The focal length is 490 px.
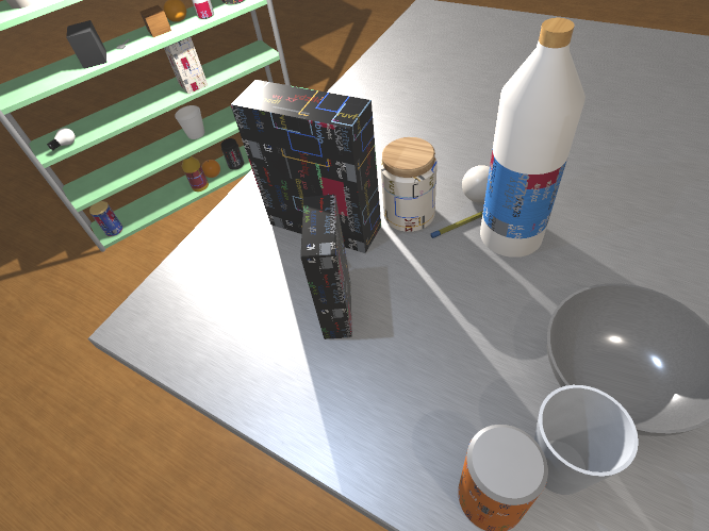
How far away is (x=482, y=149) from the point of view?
0.854 meters

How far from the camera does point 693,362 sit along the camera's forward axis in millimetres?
552

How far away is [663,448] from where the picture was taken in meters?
0.534

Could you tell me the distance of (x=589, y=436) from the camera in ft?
1.666

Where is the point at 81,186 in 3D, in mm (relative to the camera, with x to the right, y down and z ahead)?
(-939, -271, 1655)

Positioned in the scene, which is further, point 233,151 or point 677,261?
point 233,151

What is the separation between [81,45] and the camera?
133.5 cm

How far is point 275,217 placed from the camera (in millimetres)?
769

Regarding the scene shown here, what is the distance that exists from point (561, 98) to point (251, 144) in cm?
38.0

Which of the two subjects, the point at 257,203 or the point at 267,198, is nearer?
the point at 267,198

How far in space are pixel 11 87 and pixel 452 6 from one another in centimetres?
123.2

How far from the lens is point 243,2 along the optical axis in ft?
5.067

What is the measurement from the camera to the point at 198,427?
4.281ft

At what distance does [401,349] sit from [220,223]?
1.224 ft

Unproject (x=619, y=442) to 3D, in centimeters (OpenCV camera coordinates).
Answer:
(24.1, 16.1, 46.1)

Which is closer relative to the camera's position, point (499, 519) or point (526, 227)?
point (499, 519)

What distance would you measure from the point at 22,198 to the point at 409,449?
206.5cm
